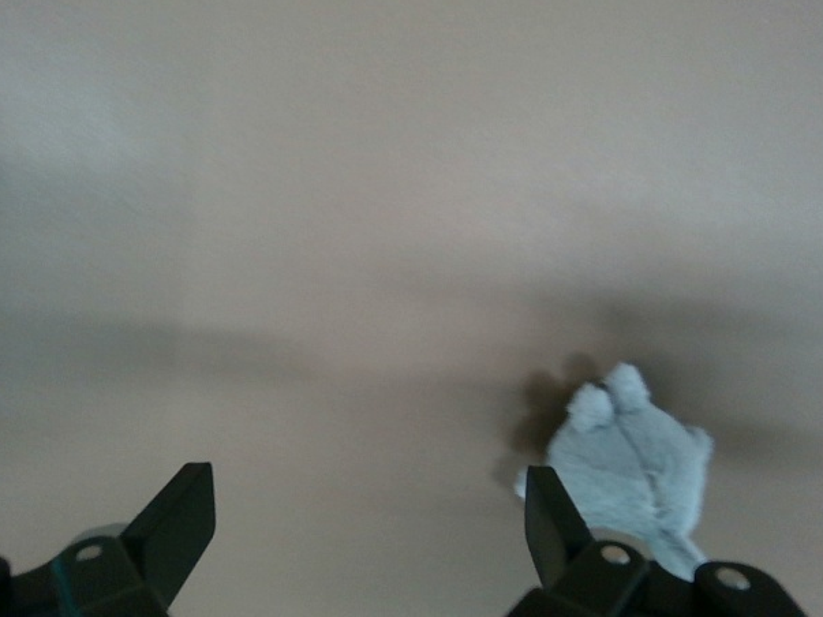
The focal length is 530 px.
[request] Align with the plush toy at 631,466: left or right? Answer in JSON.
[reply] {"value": "right"}
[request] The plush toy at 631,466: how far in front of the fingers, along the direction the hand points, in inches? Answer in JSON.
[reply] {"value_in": 4.7}
